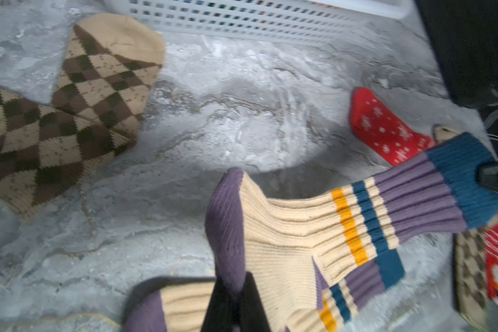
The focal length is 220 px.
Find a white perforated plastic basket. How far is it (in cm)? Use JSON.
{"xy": [247, 3], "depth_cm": 20.3}
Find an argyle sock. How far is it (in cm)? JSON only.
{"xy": [13, 148], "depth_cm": 15.6}
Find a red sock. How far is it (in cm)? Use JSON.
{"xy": [377, 126], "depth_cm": 33.5}
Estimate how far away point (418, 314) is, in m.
0.29
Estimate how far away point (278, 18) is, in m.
0.23
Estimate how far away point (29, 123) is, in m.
0.17
